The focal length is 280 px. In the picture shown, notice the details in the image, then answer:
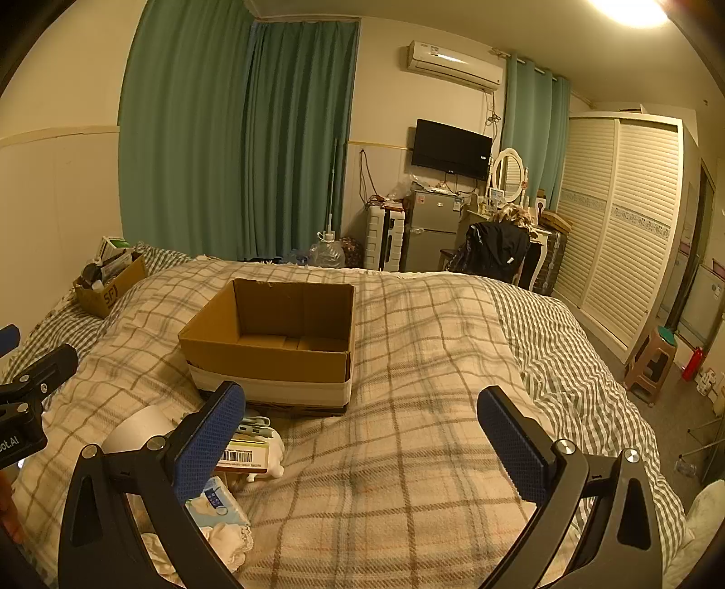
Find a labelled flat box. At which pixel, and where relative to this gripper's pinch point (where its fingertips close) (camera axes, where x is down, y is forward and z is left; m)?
[241, 455], offset (0.098, 0.074, 0.107)

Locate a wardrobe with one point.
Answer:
(625, 225)

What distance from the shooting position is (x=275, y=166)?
7.227ft

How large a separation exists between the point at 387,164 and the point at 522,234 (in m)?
1.370

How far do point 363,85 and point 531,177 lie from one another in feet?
6.033

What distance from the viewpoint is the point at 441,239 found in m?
2.164

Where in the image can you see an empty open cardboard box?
[272, 344]

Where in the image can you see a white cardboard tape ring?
(136, 431)

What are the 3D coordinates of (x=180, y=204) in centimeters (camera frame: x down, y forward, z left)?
(-55.9, 126.1, 102.1)

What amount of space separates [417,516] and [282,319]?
399 millimetres

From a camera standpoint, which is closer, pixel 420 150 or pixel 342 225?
pixel 420 150

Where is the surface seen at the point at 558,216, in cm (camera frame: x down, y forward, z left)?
(-84.6, 213.1, -190.9)

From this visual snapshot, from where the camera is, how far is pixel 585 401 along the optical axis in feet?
1.149

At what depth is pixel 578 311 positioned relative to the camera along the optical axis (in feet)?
6.808

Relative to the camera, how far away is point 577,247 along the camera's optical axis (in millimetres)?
2094

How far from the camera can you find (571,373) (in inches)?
16.75

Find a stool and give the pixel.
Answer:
[653,363]

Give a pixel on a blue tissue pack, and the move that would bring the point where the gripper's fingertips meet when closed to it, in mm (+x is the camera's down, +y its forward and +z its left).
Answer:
[215, 500], offset (116, 24, 114)

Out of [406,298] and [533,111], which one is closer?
[406,298]

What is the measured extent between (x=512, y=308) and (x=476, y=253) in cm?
105.9

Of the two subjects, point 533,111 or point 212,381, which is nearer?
point 212,381

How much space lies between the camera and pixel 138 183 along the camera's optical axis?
851 millimetres

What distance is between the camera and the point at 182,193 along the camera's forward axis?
1.257 metres
